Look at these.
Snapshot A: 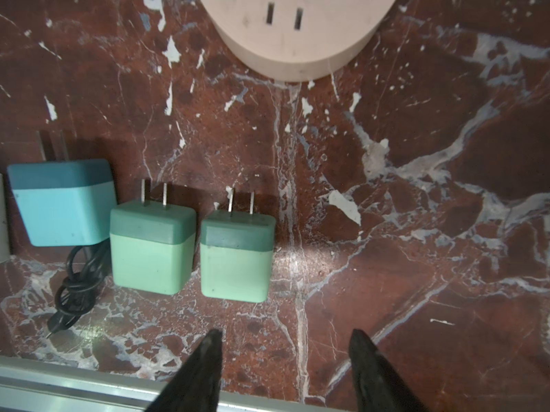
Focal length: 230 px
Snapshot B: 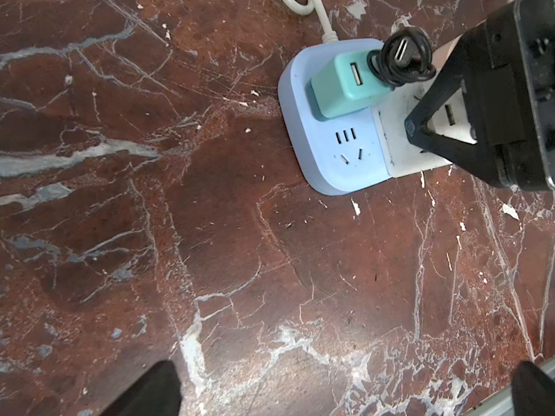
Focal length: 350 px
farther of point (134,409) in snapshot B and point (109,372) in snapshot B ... Point (109,372) in snapshot B
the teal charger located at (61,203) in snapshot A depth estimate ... 131 millimeters
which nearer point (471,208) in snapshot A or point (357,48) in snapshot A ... Point (357,48) in snapshot A
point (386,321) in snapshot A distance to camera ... 161 millimeters
